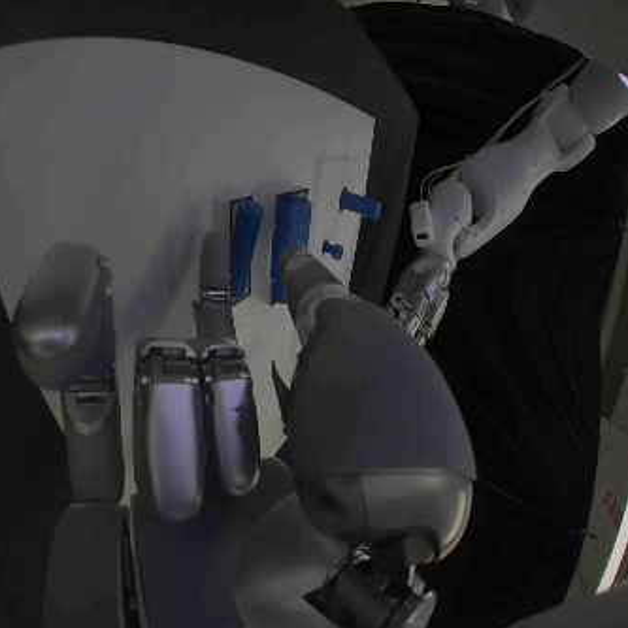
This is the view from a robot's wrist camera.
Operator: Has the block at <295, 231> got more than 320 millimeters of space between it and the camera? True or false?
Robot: False
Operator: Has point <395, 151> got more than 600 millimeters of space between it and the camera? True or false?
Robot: False
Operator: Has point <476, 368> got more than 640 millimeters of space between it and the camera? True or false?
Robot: True
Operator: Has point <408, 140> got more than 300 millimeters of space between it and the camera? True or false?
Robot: True
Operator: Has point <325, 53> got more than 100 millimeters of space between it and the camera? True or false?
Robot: True
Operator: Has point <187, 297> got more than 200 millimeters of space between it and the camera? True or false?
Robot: False
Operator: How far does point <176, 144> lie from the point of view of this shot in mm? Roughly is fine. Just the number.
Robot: 99
